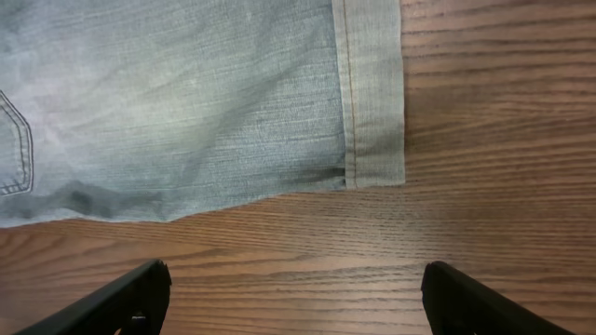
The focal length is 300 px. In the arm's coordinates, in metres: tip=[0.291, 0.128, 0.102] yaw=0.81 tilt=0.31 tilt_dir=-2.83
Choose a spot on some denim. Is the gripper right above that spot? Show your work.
Denim: pixel (172, 101)
Going straight down, the gripper lands at: (342, 174)
Gap right in the image ~ -0.126 m
Gap up in the image ~ 0.043 m
Image right, in the arm's axes = (cos(yaw), sin(yaw)) = (cos(0.81), sin(0.81)) = (0.689, 0.724)
Image up, in the arm's axes = (-sin(yaw), cos(yaw)) = (-0.724, 0.689)
Move = gap right * image right + gap up * image up = -0.126 * (0.689, 0.724) + 0.043 * (-0.724, 0.689) = (-0.118, -0.062) m
New position = tip + move = (0.291, 0.128) + (-0.118, -0.062) = (0.173, 0.066) m
Length of the move = sqrt((-0.118)**2 + (-0.062)**2) = 0.133 m
Lined up (within 0.02 m)? 0.133 >= 0.02, so no
